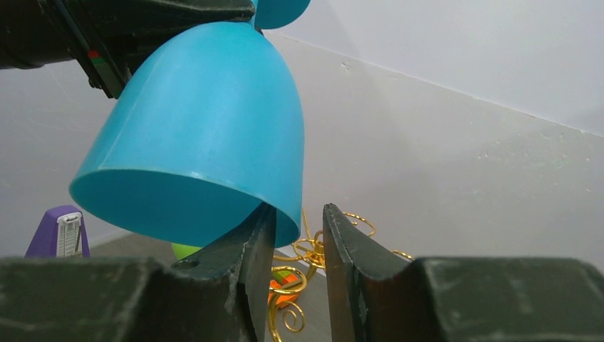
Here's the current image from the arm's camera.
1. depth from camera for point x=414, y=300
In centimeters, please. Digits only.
3.5
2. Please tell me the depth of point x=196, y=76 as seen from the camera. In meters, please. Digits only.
0.117
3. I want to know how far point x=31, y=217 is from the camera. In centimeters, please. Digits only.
62.7
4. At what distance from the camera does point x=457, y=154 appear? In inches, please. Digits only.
28.9
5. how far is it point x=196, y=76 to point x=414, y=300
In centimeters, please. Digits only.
11.0
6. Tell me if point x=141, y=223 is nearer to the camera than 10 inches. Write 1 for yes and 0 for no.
1
